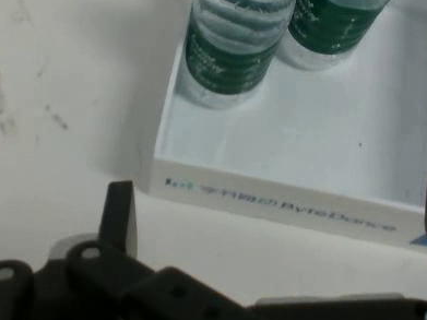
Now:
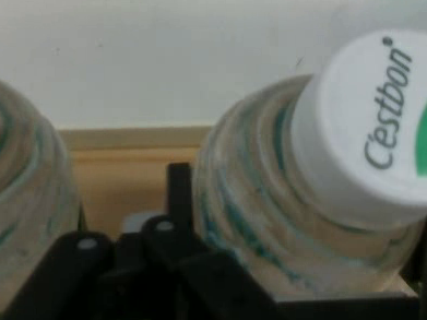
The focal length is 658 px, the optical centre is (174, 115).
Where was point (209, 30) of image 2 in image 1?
[301, 258]
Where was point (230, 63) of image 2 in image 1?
[312, 291]
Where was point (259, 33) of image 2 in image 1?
[339, 270]
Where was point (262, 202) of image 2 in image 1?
out of view
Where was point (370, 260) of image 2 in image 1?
out of view
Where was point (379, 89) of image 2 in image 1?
out of view
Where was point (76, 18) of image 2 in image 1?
[206, 226]
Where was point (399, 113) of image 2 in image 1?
out of view
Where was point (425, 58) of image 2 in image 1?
out of view
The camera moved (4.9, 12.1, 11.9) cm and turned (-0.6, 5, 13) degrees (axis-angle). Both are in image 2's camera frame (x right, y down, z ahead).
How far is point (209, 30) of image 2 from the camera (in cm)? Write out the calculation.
Match in image 1: (301, 258)
Lens distortion: small
Without the rotation = (301, 258) rotated by (0.6, -5, -13) degrees = (270, 224)
Shift in y = 224 − 30 = 194 px
Pixels from centre = 224 − 115 = 109 px
Depth = (focal length × move down − pixels from centre × move ahead) ÷ shift = (658 × 12.1 − 109 × 11.9) ÷ 194 = (7961.8 − 1297.1) ÷ 194 = 6664.7 ÷ 194 = 34.4 cm
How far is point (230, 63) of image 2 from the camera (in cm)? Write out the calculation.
Match in image 1: (312, 291)
Lens distortion: small
Without the rotation = (312, 291) rotated by (0.6, -5, -13) degrees = (288, 252)
Shift in y = 252 − 63 = 189 px
Pixels from centre = 252 − 115 = 137 px
Depth = (focal length × move down − pixels from centre × move ahead) ÷ shift = (658 × 12.1 − 137 × 11.9) ÷ 189 = (7961.8 − 1630.3) ÷ 189 = 6331.5 ÷ 189 = 33.5 cm
